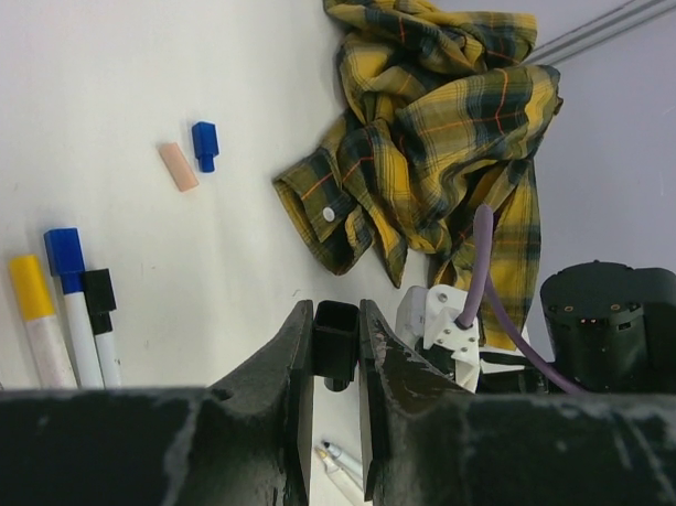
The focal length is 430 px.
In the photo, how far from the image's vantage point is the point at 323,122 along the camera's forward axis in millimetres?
414

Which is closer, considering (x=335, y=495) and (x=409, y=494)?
(x=409, y=494)

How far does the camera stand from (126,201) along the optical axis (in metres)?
0.254

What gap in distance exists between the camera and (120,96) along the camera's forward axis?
265mm

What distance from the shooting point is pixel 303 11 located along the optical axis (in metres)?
0.427

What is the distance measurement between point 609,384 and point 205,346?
0.775ft

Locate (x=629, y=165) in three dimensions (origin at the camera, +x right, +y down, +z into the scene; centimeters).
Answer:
(46.7, -14.0, 67.7)

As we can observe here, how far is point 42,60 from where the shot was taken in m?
0.235

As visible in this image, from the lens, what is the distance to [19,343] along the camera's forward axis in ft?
0.660

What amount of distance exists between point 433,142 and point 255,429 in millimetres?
362

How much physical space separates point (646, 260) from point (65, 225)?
0.766 meters

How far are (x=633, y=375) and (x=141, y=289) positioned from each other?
0.910ft

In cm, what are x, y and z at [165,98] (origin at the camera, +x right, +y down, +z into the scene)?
(-11.6, -10.4, 28.9)

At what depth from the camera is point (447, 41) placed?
40.6 centimetres

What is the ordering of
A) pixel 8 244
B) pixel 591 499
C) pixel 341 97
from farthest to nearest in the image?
pixel 341 97, pixel 8 244, pixel 591 499

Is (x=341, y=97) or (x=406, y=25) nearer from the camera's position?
(x=406, y=25)

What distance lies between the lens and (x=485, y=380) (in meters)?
0.300

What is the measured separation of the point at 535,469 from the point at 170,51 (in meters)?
0.337

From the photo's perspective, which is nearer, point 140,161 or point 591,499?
point 591,499

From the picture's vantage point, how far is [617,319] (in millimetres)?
213

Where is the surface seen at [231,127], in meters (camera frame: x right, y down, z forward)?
(-0.081, -0.095, 0.326)

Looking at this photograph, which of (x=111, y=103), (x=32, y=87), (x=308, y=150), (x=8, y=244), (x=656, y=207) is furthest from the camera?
(x=656, y=207)

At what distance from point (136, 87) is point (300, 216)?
0.487 feet
